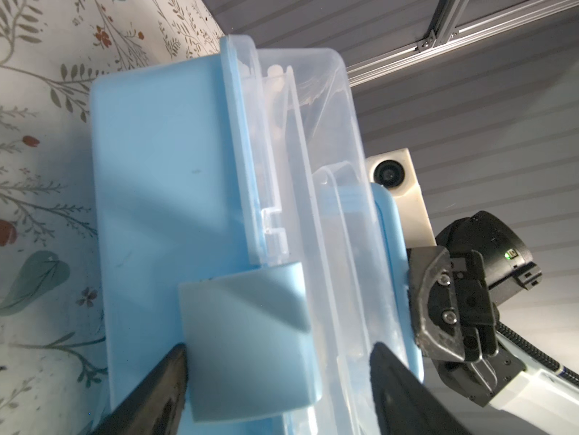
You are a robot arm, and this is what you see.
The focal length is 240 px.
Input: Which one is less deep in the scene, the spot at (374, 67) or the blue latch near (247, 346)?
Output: blue latch near (247, 346)
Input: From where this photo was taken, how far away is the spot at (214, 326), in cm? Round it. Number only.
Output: 9
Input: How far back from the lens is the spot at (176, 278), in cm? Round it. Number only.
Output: 10
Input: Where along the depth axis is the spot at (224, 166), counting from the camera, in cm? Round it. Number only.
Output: 10
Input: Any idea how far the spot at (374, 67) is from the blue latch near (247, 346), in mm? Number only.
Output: 754
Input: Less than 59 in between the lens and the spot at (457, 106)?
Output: yes
